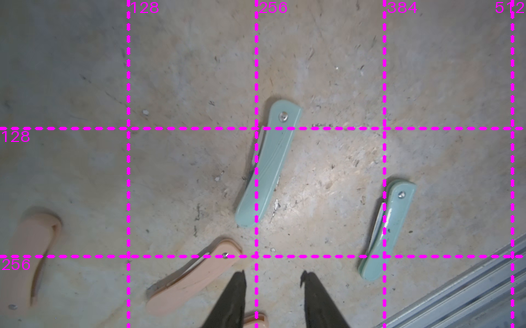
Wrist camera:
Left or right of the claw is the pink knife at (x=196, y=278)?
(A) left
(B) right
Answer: (A)
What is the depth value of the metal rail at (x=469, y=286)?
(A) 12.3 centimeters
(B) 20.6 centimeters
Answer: (B)
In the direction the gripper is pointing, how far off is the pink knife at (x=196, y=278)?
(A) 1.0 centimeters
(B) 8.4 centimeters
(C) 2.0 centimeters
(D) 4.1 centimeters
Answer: (D)
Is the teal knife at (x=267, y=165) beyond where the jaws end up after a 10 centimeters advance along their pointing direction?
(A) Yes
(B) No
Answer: (B)
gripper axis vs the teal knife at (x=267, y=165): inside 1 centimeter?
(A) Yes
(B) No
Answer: (B)
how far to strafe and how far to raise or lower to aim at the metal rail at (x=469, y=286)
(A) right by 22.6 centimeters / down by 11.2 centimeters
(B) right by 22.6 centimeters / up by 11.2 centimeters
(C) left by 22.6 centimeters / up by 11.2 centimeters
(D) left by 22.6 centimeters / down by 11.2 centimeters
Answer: (A)
